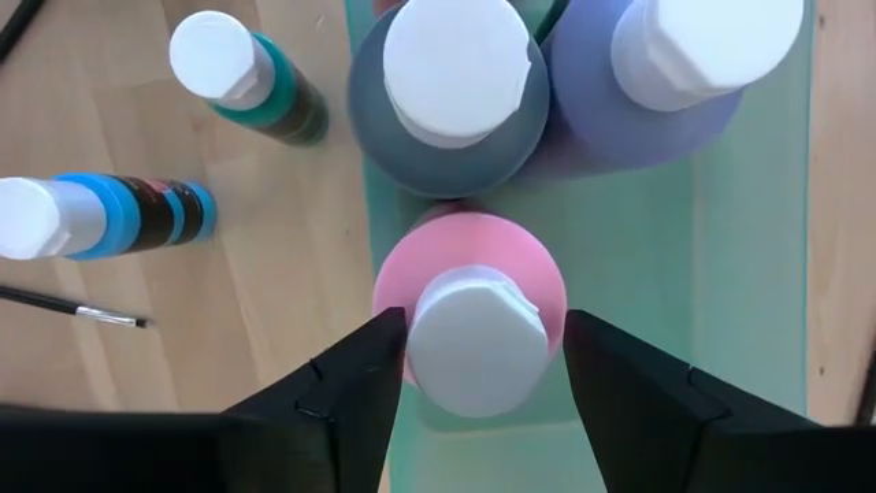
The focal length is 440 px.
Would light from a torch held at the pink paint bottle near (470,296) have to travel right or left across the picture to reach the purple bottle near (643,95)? right
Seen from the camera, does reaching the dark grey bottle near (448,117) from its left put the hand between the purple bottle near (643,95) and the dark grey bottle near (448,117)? no
